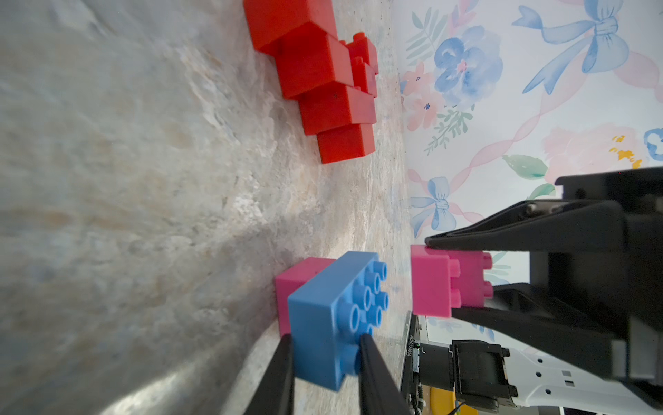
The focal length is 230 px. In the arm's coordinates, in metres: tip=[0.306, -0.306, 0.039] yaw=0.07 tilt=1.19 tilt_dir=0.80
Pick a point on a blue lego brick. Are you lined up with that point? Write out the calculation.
Blue lego brick: pixel (337, 307)
Spot straight below the gripper: (278, 333)
Offset right in the picture ≈ -0.013 m (measured parallel to the ground, though from here the point appears right of the landing spot)
Offset up in the picture ≈ 0.015 m
Picture right, in the arm's axes = (cos(yaw), sin(yaw)) = (cos(0.07), sin(0.07)) = (0.998, 0.070)
Picture up, in the arm's axes = (-sin(yaw), cos(yaw)) = (-0.070, 0.998)
Move = offset right · picture right + offset up · picture up = -0.013 · (0.998, 0.070) + 0.015 · (-0.070, 0.998) = (-0.014, 0.014) m
Target = tip + move = (0.306, -0.306) + (-0.014, 0.014) = (0.292, -0.292) m
Length of the move = √((-0.014)² + 0.014²) = 0.01980 m
Lined up (within 0.02 m)? 0.01980 < 0.02, so yes
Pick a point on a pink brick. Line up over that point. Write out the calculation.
Pink brick: pixel (295, 277)
Spot straight below the gripper: (278, 333)
Offset right in the picture ≈ 0.004 m
Offset up in the picture ≈ 0.023 m
Picture right, in the arm's axes = (cos(yaw), sin(yaw)) = (cos(0.07), sin(0.07)) = (0.998, 0.070)
Picture up, in the arm's axes = (-sin(yaw), cos(yaw)) = (-0.070, 0.998)
Move = offset right · picture right + offset up · picture up = 0.004 · (0.998, 0.070) + 0.023 · (-0.070, 0.998) = (0.002, 0.023) m
Target = tip + move = (0.306, -0.306) + (0.002, 0.023) = (0.308, -0.283) m
Length of the move = √(0.002² + 0.023²) = 0.023 m
Already lined up (within 0.02 m)? 0.023 ≥ 0.02, so no
